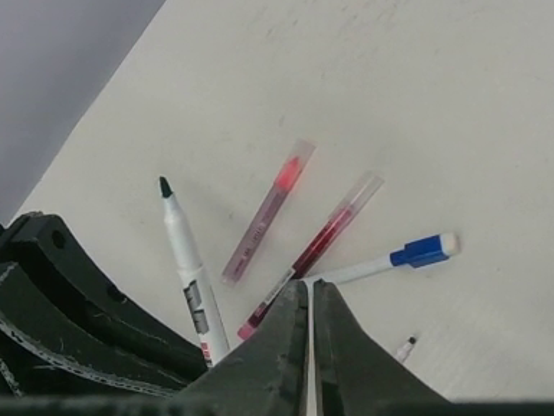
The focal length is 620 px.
The spot at pixel (523, 23) is more remote from the camera than the spot at pixel (6, 300) by 0.180 m.
Between the spot at pixel (420, 41) and the spot at pixel (95, 212), the one lying at greater depth is the spot at pixel (95, 212).
Between the spot at pixel (72, 377) and the spot at pixel (344, 199), the one closer to the camera is the spot at pixel (72, 377).
The range from the camera to the spot at pixel (458, 233) is 0.366 m.
The real-world distance between the spot at pixel (344, 199) and the spot at pixel (523, 23) is approximately 0.164 m.
The segment joining the spot at pixel (72, 377) and the spot at pixel (95, 212) has a length of 0.357 m.
